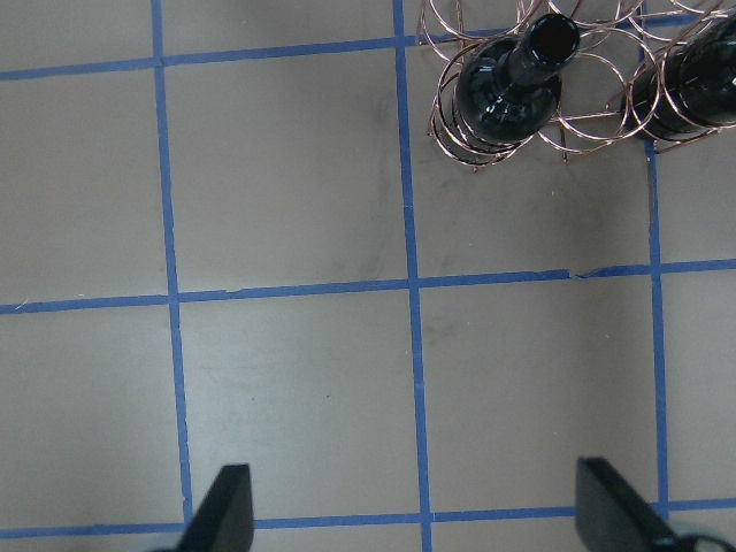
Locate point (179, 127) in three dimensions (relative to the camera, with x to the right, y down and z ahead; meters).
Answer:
(-0.196, -0.147, 0.535)

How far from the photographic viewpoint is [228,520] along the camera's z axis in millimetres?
121

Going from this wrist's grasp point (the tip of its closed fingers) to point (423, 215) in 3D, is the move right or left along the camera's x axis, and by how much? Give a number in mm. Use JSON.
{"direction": "right", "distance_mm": 38}

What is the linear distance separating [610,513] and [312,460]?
0.457 metres

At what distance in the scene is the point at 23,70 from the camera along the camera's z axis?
53.9 centimetres

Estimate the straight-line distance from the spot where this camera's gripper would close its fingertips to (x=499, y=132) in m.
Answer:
0.276

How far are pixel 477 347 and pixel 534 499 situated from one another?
0.165 meters

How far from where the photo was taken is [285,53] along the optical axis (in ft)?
1.734

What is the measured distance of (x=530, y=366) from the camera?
53.1 centimetres

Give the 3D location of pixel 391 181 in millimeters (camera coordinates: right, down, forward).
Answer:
(17, -91, 529)

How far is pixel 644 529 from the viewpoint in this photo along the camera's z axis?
4.33 inches

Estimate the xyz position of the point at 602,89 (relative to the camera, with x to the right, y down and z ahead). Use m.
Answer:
(0.221, -0.179, 0.516)

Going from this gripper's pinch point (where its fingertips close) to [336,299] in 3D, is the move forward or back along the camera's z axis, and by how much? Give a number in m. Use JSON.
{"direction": "forward", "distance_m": 0.377}

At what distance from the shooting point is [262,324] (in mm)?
540

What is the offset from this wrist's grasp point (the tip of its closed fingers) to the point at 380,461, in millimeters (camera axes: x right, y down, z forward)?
(-6, 133, 382)

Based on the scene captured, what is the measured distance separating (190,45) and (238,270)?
0.231 m

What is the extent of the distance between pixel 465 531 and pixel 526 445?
10.9 cm

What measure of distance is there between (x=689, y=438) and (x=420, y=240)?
33.3 cm

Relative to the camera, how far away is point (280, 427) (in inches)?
21.42

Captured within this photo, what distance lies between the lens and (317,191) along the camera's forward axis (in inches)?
20.96

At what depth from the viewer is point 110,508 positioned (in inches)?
21.85

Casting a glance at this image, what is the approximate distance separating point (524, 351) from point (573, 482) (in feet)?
0.466
